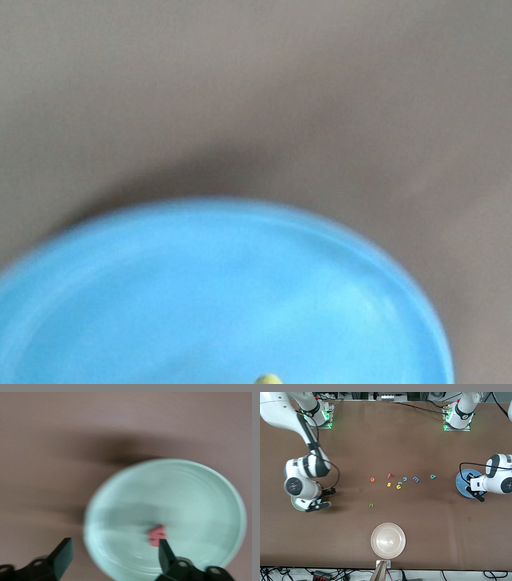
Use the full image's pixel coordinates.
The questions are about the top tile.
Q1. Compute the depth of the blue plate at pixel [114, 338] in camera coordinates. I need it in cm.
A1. 21.1 centimetres

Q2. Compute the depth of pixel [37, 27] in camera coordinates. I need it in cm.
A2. 17.8 centimetres

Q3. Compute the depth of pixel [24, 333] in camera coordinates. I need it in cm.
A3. 20.2 centimetres

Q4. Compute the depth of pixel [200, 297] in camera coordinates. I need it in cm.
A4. 21.0 centimetres

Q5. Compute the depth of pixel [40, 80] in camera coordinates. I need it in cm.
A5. 18.3 centimetres

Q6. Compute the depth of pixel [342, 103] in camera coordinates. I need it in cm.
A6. 19.9 centimetres

